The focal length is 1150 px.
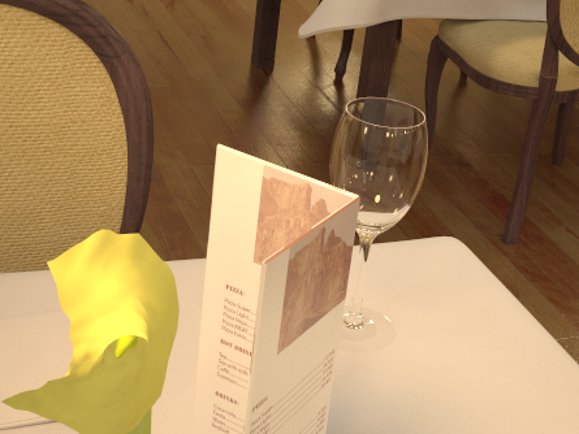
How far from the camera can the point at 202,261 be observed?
123 centimetres

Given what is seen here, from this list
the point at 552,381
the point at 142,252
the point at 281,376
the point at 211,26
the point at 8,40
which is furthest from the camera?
the point at 211,26

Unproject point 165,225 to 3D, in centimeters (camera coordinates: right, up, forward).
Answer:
(-30, -2, 291)

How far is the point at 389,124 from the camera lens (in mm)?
1078

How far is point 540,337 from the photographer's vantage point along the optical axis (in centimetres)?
115

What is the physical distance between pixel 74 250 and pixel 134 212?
1001 millimetres

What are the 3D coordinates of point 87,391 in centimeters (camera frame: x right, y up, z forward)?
(-9, -8, 52)

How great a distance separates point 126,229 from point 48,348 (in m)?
0.48

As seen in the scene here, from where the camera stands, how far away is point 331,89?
391 cm

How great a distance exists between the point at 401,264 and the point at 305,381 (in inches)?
19.6

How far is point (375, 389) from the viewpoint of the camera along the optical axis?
1045 millimetres

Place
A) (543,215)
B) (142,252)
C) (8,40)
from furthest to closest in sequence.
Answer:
(543,215) → (8,40) → (142,252)

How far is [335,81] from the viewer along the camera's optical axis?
13.1 feet

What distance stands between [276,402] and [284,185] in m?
0.15

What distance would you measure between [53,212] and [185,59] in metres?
2.62

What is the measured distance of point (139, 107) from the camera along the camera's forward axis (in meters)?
1.44

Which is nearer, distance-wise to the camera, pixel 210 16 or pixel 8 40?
pixel 8 40

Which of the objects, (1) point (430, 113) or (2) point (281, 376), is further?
(1) point (430, 113)

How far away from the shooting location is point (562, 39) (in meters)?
2.78

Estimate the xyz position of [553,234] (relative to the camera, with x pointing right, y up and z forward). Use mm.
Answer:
(716, -49, 3086)

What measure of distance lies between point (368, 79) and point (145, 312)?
2.66m

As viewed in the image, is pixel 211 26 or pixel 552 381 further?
pixel 211 26

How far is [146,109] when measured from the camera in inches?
56.9
